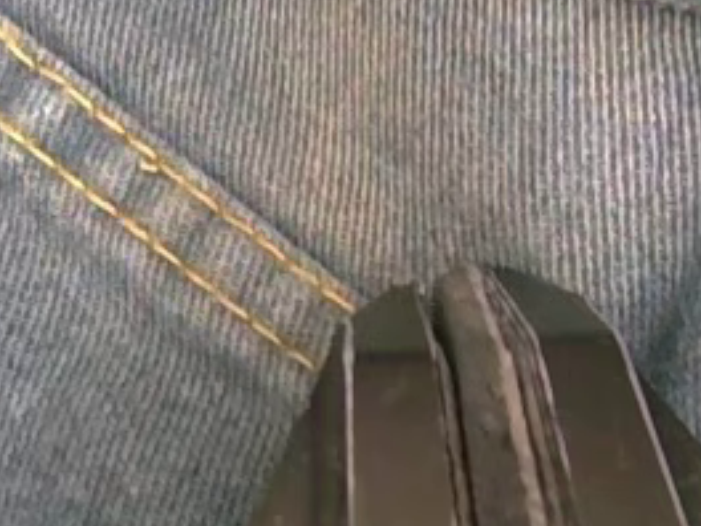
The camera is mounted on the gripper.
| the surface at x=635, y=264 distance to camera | 3.7 inches |
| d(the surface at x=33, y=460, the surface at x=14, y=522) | 0.2 inches |
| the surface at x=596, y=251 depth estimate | 3.8 inches |
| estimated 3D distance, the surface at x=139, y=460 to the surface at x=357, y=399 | 1.4 inches |
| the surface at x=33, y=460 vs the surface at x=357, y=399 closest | The surface at x=357, y=399 |
